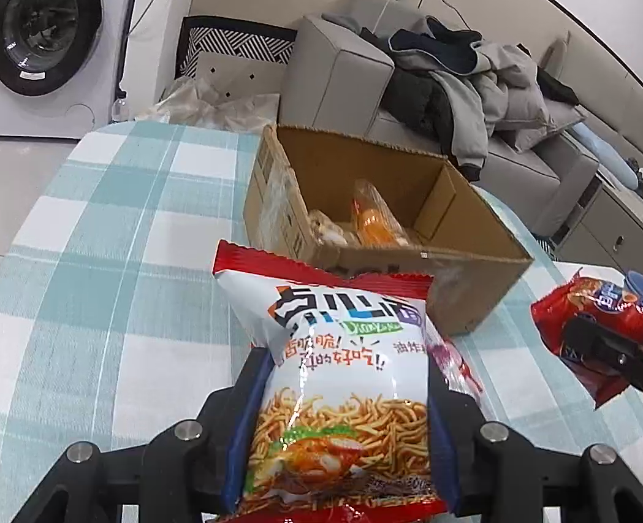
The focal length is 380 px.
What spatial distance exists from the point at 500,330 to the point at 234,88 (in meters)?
2.132

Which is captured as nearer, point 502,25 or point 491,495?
point 491,495

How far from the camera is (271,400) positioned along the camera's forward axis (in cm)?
9.5

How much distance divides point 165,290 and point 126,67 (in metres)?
1.487

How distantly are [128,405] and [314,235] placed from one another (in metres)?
0.195

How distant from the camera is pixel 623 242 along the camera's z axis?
4.274 ft

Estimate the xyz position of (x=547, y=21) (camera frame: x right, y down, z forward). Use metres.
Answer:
(1.583, -1.728, 1.931)

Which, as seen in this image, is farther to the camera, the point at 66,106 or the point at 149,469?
the point at 66,106

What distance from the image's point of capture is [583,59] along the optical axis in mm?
2055

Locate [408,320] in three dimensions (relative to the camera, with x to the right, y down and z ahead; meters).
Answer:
(0.027, 0.019, 0.116)

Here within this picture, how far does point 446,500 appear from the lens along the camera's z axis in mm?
68

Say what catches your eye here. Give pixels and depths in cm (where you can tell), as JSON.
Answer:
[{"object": "washing machine", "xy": [46, 24]}, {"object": "open cardboard box", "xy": [279, 196], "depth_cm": 31.9}, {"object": "checked tablecloth", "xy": [108, 245], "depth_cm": 36.2}]

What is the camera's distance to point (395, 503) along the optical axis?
0.285 feet

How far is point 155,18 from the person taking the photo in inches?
48.21

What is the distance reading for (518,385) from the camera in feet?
1.292

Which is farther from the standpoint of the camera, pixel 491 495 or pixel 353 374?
pixel 353 374

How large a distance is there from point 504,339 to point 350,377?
16.84 inches

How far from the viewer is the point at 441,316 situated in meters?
0.372
